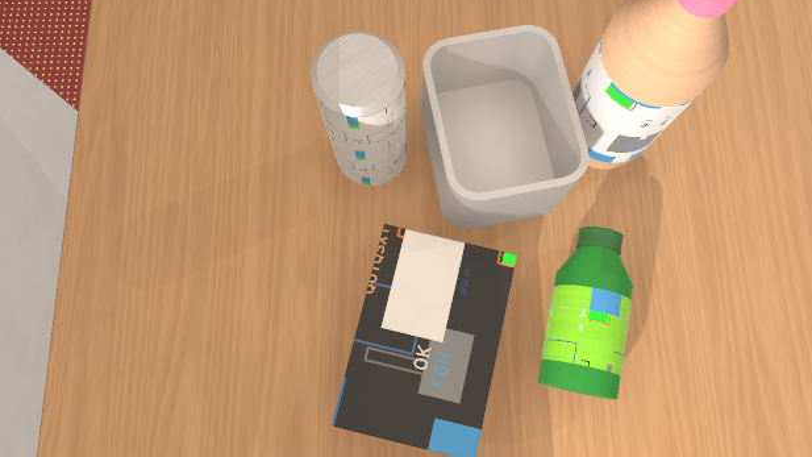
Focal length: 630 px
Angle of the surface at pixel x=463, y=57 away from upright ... 0 degrees
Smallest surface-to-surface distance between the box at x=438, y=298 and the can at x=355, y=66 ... 37 millimeters
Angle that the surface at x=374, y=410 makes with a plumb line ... 90 degrees
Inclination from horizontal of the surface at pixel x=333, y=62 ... 0 degrees
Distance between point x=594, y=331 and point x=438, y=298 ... 102 millimeters
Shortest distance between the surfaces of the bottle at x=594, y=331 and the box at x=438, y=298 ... 30 millimeters
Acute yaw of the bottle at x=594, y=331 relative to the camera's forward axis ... 15 degrees
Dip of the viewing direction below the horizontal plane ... 76 degrees
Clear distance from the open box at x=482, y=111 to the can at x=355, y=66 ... 17 millimeters
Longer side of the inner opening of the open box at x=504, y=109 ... 105 millimeters
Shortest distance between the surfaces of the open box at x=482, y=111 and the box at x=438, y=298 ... 18 millimeters
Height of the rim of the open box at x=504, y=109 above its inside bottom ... 70 millimeters
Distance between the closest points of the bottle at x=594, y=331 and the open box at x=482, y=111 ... 24 millimeters
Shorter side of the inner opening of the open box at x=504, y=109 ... 83 millimeters
